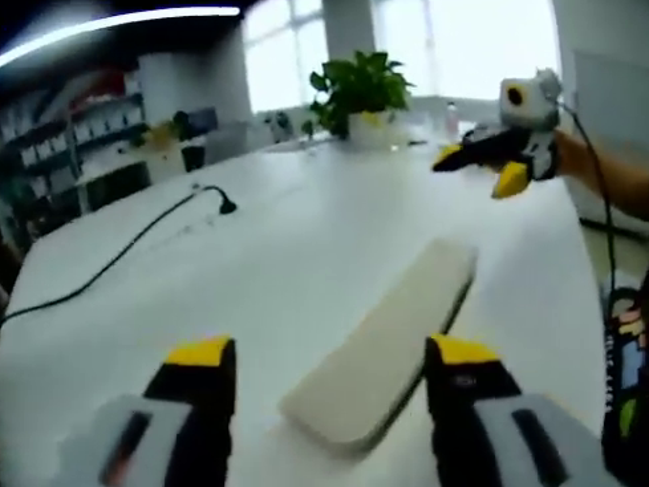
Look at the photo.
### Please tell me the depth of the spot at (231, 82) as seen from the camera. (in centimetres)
383.2cm

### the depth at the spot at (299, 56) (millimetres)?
2840mm

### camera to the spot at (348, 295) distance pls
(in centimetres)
27.0cm

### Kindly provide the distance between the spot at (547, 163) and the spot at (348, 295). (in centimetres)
25.5cm

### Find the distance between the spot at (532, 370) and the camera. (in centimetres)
14.9cm

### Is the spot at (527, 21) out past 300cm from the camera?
no

